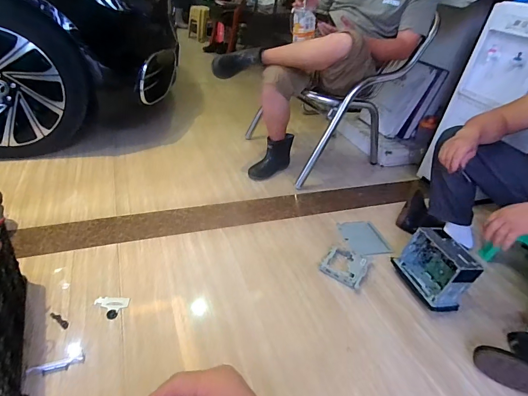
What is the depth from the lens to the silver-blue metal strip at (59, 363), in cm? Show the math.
Opposite edges: (27, 374), (85, 357)
Physical size parallel to the image plane ≈ 14.8 cm
Size in the image = √((85 − 27)² + (374 − 357)²) = 60 px
Focal length ≈ 340 px
Depth = focal length × physical size / size in the image = 340 × 14.8 / 60 = 83.9 cm
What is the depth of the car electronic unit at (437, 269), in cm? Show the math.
Opposite edges: (406, 243), (463, 294)
Physical size parallel to the image plane ≈ 24.4 cm
Size in the image = √((463 − 406)² + (294 − 243)²) = 76 px
Depth = focal length × physical size / size in the image = 340 × 24.4 / 76 = 109.2 cm
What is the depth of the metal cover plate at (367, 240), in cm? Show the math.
Opposite edges: (337, 224), (391, 252)
Physical size parallel to the image plane ≈ 23.1 cm
Size in the image = √((391 − 337)² + (252 − 224)²) = 61 px
Depth = focal length × physical size / size in the image = 340 × 23.1 / 61 = 128.8 cm
